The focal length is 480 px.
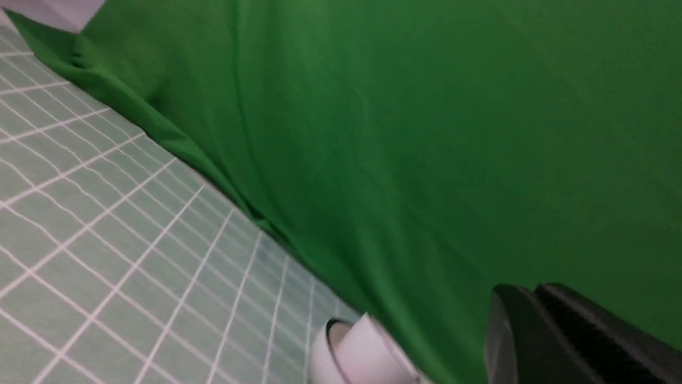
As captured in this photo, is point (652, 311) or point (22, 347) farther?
point (652, 311)

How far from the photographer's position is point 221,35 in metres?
0.581

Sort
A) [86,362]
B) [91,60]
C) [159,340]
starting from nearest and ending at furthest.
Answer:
1. [86,362]
2. [159,340]
3. [91,60]

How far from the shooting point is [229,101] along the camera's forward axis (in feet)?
1.995

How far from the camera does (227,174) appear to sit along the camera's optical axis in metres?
0.637

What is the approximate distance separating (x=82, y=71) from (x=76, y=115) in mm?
72

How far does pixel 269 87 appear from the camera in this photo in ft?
1.978

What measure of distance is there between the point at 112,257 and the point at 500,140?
49.3 centimetres

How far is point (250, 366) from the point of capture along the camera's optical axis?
40.8cm

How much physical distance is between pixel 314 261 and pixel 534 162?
0.332m

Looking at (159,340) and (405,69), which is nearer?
(159,340)

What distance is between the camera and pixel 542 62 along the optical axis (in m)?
0.601

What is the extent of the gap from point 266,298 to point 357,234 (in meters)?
0.201

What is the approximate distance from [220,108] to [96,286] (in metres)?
0.321

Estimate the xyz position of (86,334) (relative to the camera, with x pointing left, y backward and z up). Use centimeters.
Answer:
(16.1, -30.4, -8.6)

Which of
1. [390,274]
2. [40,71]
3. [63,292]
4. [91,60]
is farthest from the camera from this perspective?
[390,274]

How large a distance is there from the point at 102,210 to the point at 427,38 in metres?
0.415

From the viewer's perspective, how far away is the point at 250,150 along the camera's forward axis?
2.066 feet

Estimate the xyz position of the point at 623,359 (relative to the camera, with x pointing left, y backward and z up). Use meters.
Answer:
(-0.050, -0.086, -0.029)

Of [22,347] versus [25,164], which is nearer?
[22,347]

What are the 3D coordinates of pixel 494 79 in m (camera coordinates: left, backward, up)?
(-0.193, -0.613, 0.150)

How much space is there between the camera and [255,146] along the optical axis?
62.8cm

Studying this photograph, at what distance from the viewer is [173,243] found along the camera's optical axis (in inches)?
17.93
